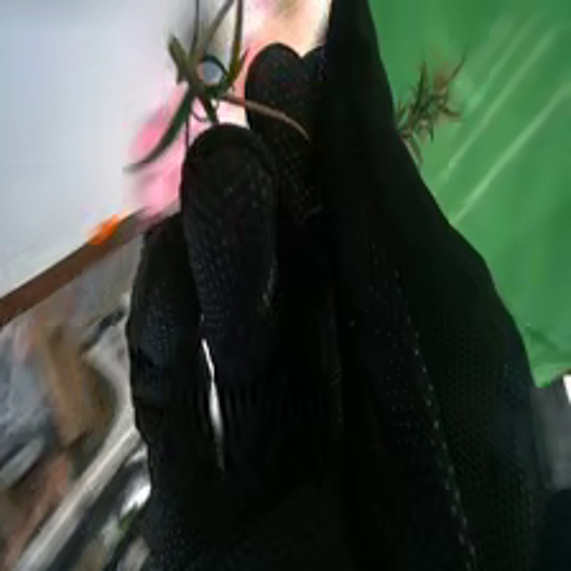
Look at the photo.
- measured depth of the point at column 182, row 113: 0.230 m.
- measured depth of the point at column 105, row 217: 0.230 m.
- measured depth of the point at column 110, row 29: 0.157 m.
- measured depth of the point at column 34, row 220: 0.182 m.
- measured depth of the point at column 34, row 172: 0.165 m.
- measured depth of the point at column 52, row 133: 0.161 m.
